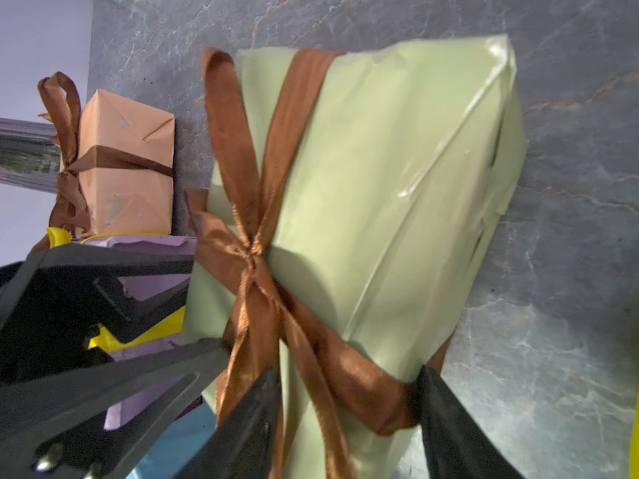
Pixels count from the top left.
point 216,369 depth value ... 133 mm
farther from camera (point 101,265 vs point 381,258) ... point 101,265
nearer of point 334,130 and point 524,312 ... point 334,130
lens-to-point 227,129 distance ... 108 mm
measured depth of point 80,185 ... 289 mm
3D distance between point 216,369 and point 524,312 ... 143 mm
